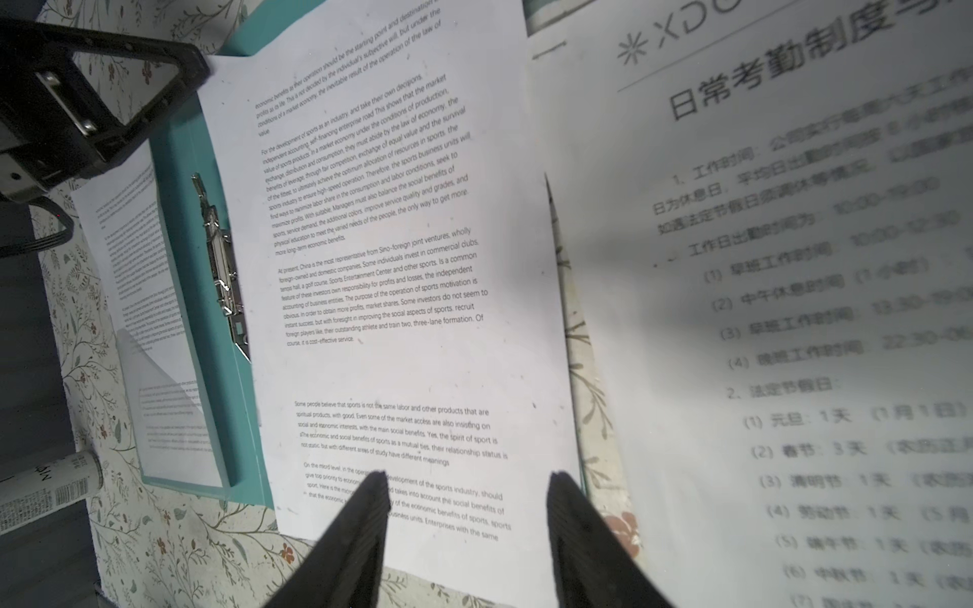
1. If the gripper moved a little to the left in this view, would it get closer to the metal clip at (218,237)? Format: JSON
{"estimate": "yes"}
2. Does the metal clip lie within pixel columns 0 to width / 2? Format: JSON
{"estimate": "yes"}
